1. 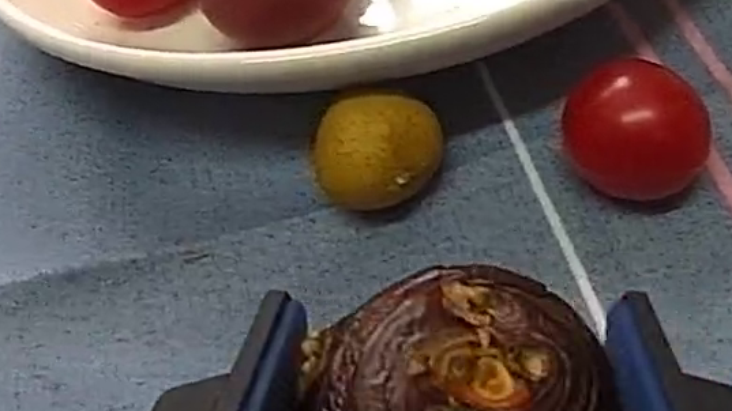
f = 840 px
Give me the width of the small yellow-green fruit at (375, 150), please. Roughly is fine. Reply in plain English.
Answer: A gripper closing on the small yellow-green fruit at (375, 150) needs an opening of about 0.03 m.
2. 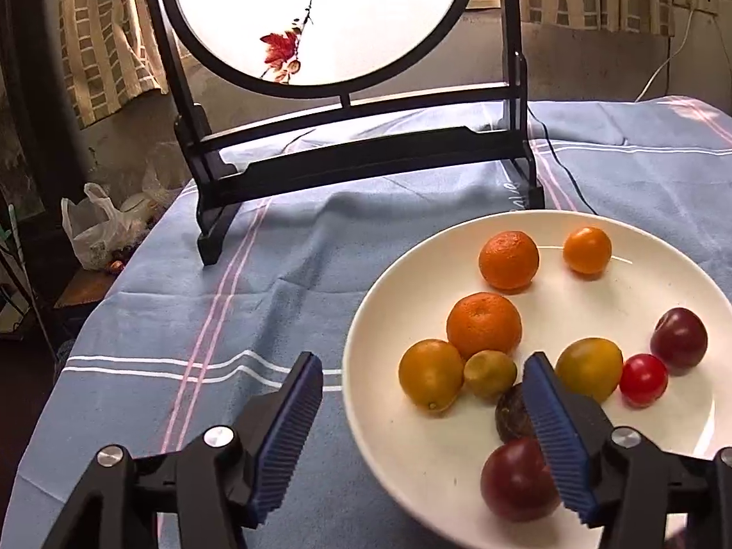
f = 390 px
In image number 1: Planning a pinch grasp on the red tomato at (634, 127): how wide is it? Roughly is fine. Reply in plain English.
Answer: The estimated width of the red tomato at (634, 127) is 0.03 m.
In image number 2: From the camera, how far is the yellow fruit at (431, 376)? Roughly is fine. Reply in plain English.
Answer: From where the picture was taken, the yellow fruit at (431, 376) is about 0.20 m away.
